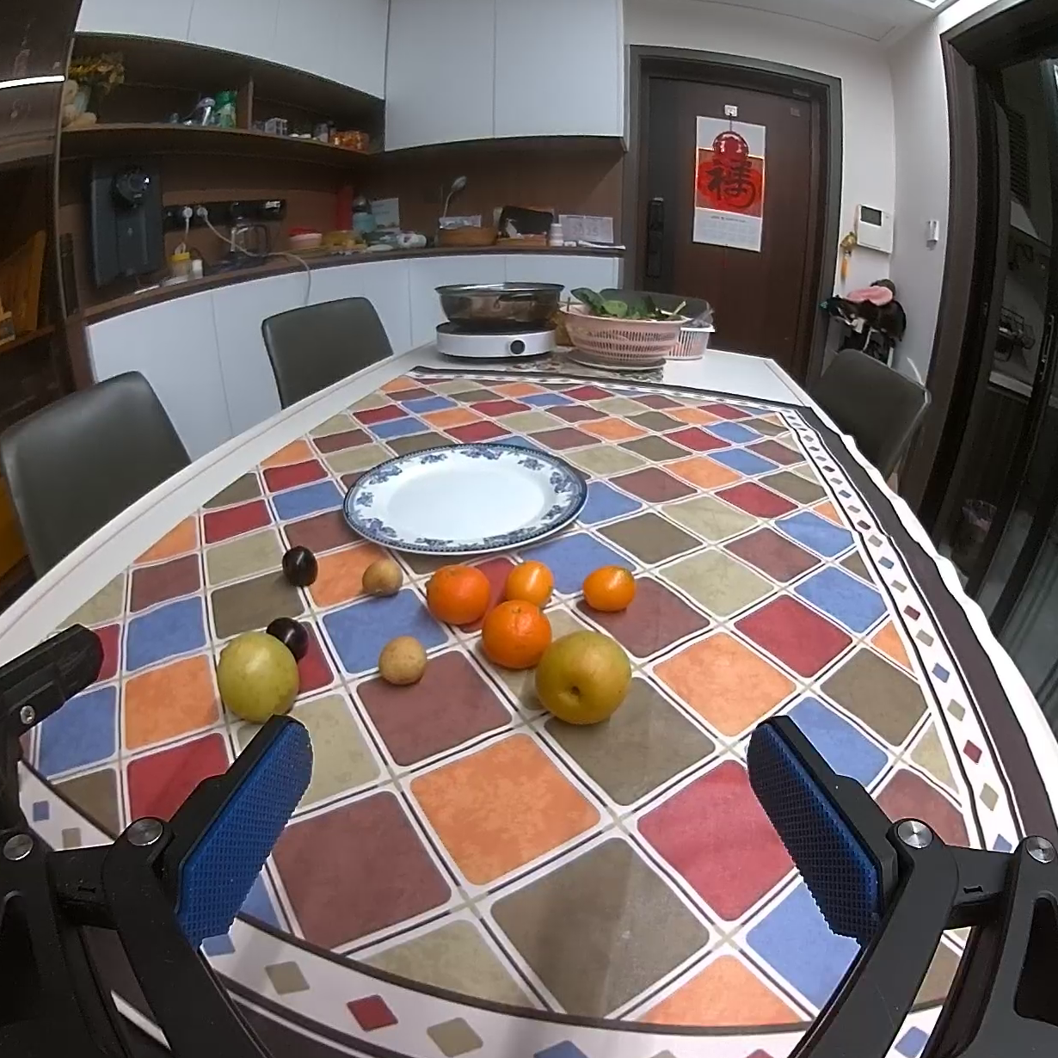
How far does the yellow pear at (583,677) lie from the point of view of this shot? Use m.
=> around 0.250 m
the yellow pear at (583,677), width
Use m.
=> around 0.046 m
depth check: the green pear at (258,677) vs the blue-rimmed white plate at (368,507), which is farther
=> the blue-rimmed white plate
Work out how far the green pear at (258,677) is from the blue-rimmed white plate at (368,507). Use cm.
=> around 23.1 cm
